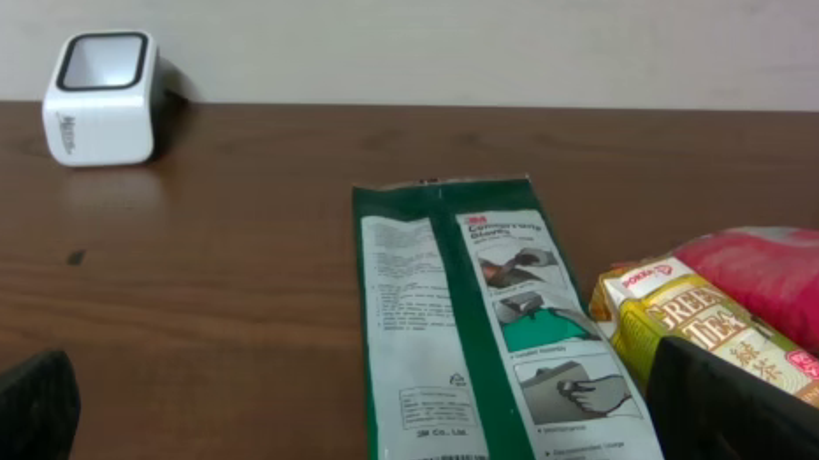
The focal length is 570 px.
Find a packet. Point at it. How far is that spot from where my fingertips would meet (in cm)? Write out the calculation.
Where the fingertips would meet: pixel (349, 396), depth: about 9.5 cm
Packet: pixel (498, 348), depth: about 30.2 cm
Forward = object depth - fingertip depth = 30.2 - 9.5 = 20.7 cm
Right of the fingertips: about 7.8 cm
Down from the fingertips: about 5.1 cm
Distance = sqrt(forward^2 + right^2 + down^2) = sqrt(20.7^2 + 7.8^2 + 5.1^2) = 22.7 cm
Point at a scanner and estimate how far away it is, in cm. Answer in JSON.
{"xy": [106, 97], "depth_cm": 47.6}
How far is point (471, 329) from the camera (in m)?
0.316
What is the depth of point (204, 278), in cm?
37.6
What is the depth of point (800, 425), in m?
0.064
